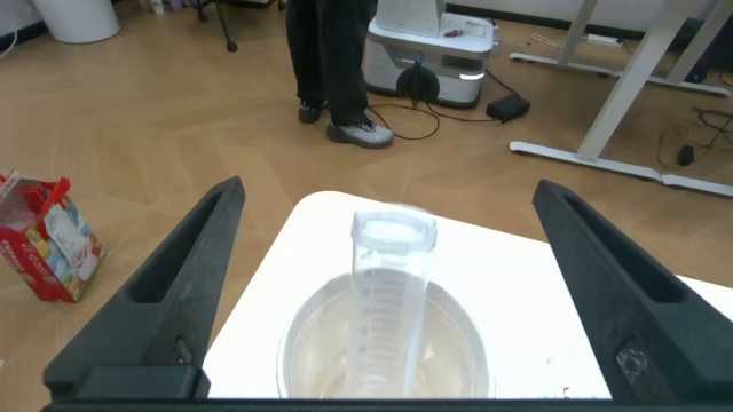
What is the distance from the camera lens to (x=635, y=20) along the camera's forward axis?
2516mm

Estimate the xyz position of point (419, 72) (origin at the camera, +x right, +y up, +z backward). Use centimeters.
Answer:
(26.9, 59.9, -167.3)

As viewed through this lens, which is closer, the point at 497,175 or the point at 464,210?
the point at 464,210

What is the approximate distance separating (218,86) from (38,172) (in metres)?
0.818

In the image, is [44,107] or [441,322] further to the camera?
[44,107]

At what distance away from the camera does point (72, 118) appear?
1581 mm

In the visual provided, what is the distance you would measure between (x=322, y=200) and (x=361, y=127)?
123.0cm

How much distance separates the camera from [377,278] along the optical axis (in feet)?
0.480

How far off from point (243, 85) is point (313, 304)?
1892 millimetres

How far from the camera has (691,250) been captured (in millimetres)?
1222

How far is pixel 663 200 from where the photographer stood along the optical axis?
138.5cm

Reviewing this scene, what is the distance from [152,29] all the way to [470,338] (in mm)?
2741

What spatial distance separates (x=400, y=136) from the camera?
1.586 meters

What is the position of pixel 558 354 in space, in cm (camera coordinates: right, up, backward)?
(12.1, -9.1, -22.4)

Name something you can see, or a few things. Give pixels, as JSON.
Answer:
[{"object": "empty clear tube", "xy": [384, 299]}]

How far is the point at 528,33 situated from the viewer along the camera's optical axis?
252.7 cm

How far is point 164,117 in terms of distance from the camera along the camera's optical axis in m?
1.612

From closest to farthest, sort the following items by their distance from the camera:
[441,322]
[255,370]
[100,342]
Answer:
[100,342], [441,322], [255,370]
